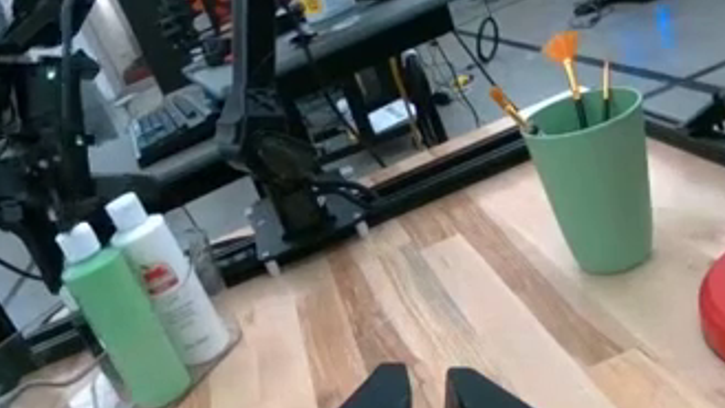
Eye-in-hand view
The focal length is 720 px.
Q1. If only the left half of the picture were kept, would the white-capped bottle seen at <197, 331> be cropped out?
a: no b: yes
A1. a: no

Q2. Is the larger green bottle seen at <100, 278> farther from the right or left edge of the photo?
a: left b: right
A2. b: right

